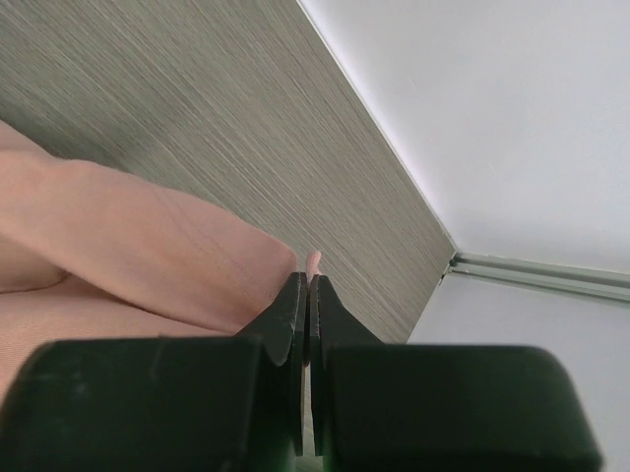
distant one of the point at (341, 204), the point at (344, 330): point at (341, 204)
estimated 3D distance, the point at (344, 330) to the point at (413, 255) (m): 0.45
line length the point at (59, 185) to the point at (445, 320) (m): 0.53
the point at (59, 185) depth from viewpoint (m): 0.17
